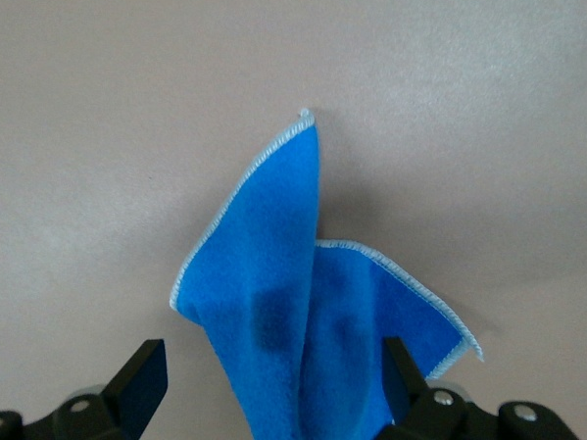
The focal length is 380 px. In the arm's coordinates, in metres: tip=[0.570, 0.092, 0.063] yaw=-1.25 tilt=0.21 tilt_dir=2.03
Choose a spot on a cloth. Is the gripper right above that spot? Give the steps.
Cloth: at (296, 312)
Spot straight below the gripper: (278, 336)
Offset right in the image ~ 0.006 m
Offset up in the image ~ 0.009 m
Image right, in the arm's axes = (cos(yaw), sin(yaw)) = (cos(-1.25), sin(-1.25)) = (0.315, -0.949)
Image up, in the arm's axes = (-sin(yaw), cos(yaw)) = (0.949, 0.315)
Move = offset right * image right + offset up * image up = 0.006 * (0.315, -0.949) + 0.009 * (0.949, 0.315) = (0.010, -0.003) m
Goal = tip + move = (0.570, 0.092) + (0.010, -0.003) = (0.580, 0.089) m
Distance to move = sqrt(0.010**2 + (-0.003)**2) = 0.010 m
Lined up (within 0.02 m)? 0.010 < 0.02, so yes
